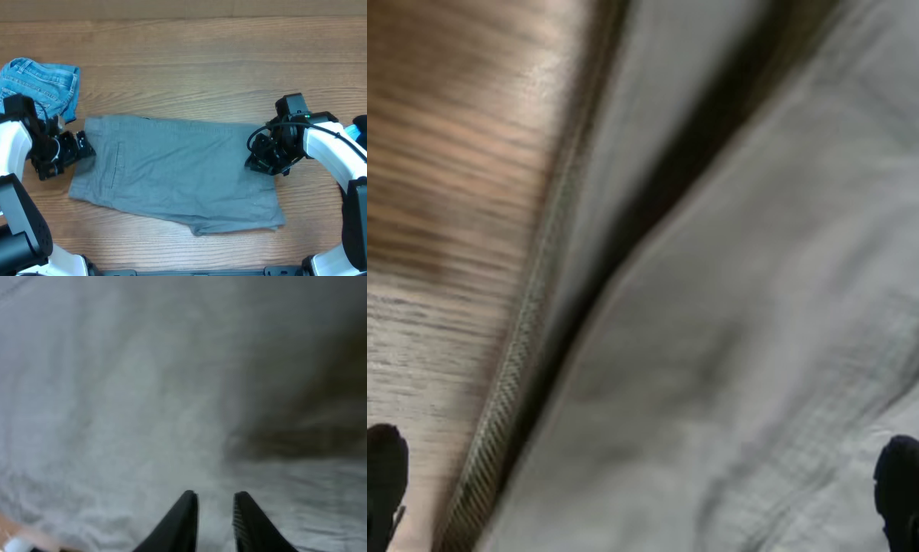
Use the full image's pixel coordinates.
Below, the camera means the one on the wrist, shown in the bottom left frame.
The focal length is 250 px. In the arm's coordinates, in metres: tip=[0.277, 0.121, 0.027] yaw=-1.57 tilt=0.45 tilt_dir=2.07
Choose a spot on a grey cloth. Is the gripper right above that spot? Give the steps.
Grey cloth: pixel (125, 391)
Going straight down, the gripper lands at: (244, 442)
Offset right in the image ≈ -0.071 m
Offset up in the image ≈ 0.012 m
Image right, in the arm's axes = (cos(yaw), sin(yaw)) = (cos(-1.57), sin(-1.57)) = (0.001, -1.000)
Image up, in the arm's axes = (-sin(yaw), cos(yaw)) = (1.000, 0.001)
Move = offset right × image right + offset up × image up = -0.071 × (0.001, -1.000) + 0.012 × (1.000, 0.001) = (0.012, 0.071) m
New position = tip + move = (0.277, 0.121) + (0.012, 0.071) = (0.289, 0.192) m
Distance to move = √(0.012² + 0.071²) = 0.072 m
Lined up (within 0.02 m)? 0.072 ≥ 0.02, so no
